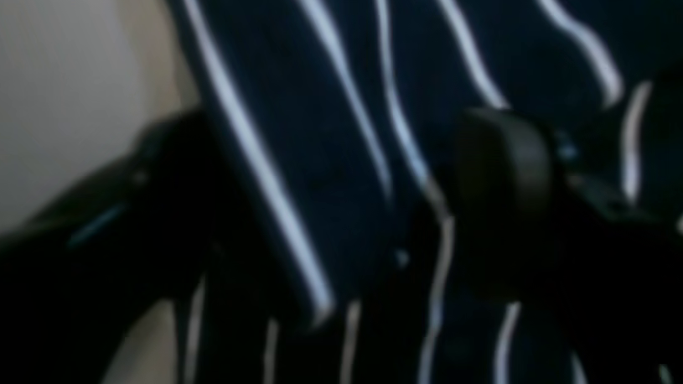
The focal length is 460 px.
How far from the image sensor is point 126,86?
0.466ft

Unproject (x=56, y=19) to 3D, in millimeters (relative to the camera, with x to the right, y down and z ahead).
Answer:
(-89, -54, 139)

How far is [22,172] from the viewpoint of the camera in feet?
0.49

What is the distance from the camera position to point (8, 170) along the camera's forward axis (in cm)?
15.0

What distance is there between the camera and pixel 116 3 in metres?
0.14

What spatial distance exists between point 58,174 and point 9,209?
0.02 metres

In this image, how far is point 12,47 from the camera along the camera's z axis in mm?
142

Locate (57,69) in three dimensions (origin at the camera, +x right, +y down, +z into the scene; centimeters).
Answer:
(-9.0, -3.9, 14.2)

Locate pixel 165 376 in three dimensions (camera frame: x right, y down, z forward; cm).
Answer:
(-5.4, 5.6, 14.4)

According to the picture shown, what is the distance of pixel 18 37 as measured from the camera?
14.1 cm

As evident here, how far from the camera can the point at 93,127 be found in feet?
0.48

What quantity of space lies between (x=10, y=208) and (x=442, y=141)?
142 mm

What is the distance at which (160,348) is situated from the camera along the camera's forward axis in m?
0.14

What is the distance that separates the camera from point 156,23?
0.450ft
